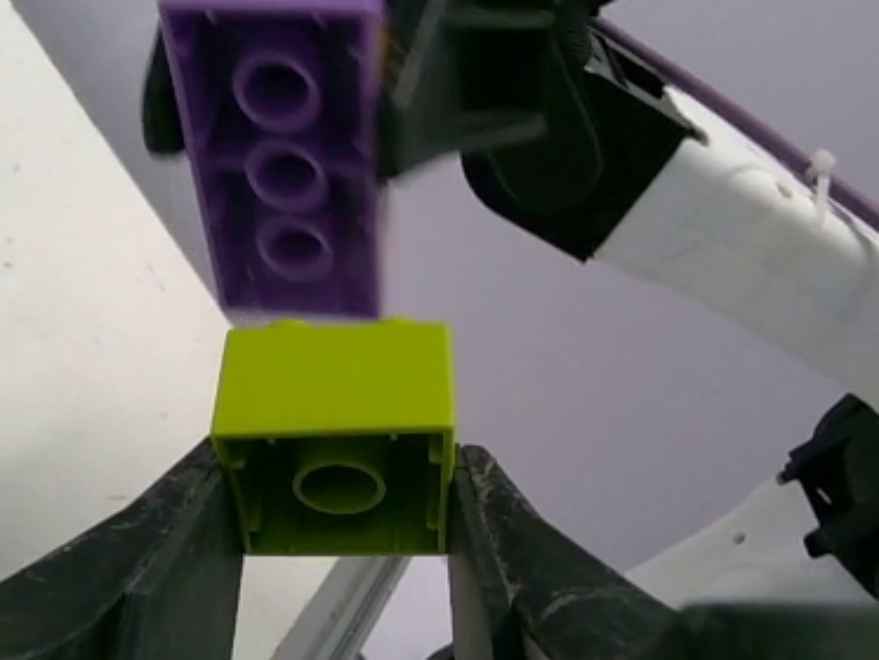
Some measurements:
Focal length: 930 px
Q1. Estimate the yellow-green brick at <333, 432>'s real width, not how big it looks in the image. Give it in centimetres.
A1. 3.3

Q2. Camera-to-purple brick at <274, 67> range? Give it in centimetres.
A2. 14.4

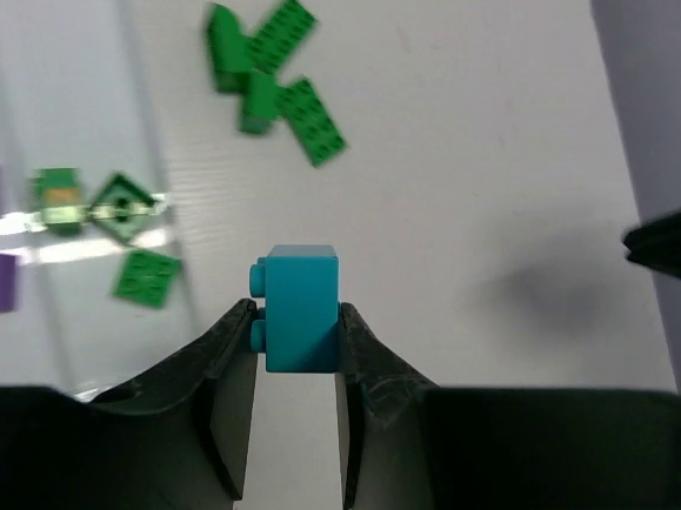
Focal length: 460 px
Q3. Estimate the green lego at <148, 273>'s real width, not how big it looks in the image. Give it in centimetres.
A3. 3.0

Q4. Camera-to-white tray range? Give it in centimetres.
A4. 28.3

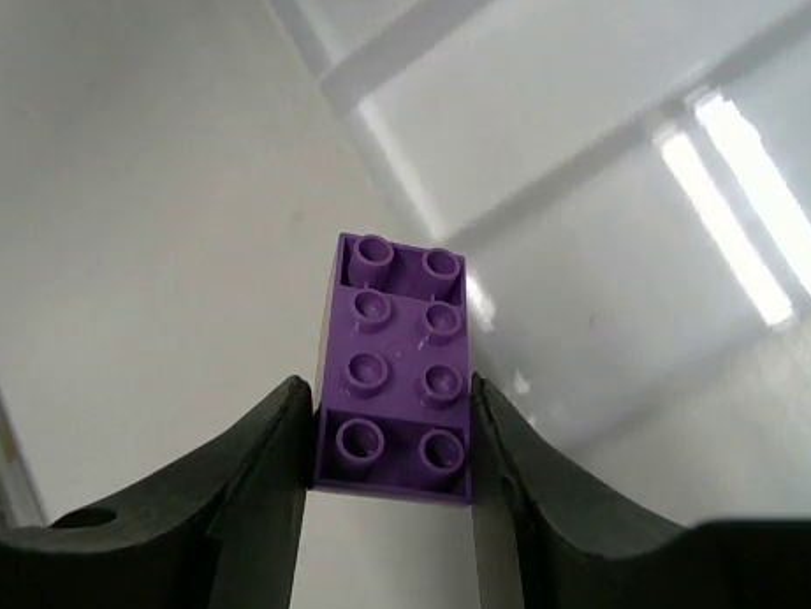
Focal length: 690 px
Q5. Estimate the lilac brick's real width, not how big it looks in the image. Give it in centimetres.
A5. 3.0

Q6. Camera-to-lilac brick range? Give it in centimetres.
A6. 14.1

